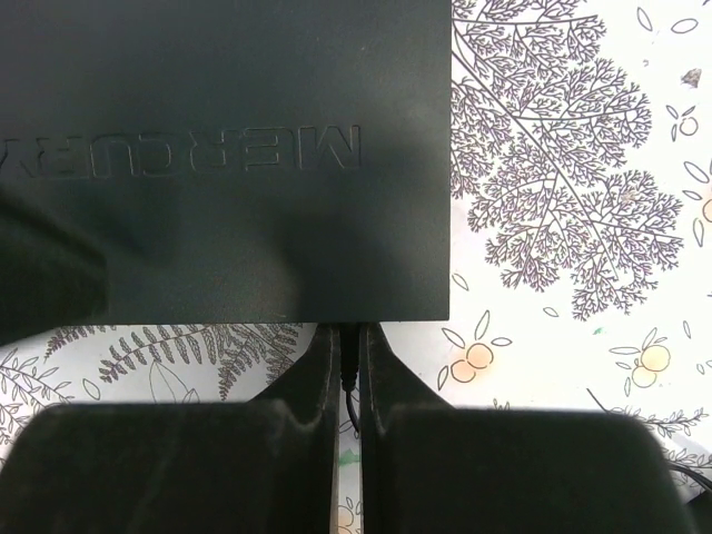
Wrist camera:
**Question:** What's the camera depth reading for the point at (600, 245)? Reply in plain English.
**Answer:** The distance between the lens and the point at (600, 245) is 0.144 metres.

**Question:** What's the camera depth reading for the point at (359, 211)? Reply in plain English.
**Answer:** The distance between the lens and the point at (359, 211) is 0.121 metres.

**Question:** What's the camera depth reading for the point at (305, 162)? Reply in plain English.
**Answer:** The distance between the lens and the point at (305, 162) is 0.118 metres.

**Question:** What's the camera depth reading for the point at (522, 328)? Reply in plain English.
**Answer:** The distance between the lens and the point at (522, 328) is 0.150 metres.

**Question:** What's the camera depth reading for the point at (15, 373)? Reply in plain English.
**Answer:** The distance between the lens and the point at (15, 373) is 0.162 metres.

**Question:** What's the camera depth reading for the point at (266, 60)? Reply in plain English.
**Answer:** The distance between the lens and the point at (266, 60) is 0.114 metres.

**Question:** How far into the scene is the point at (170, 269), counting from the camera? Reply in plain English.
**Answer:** Along the camera's viewing axis, the point at (170, 269) is 0.125 metres out.

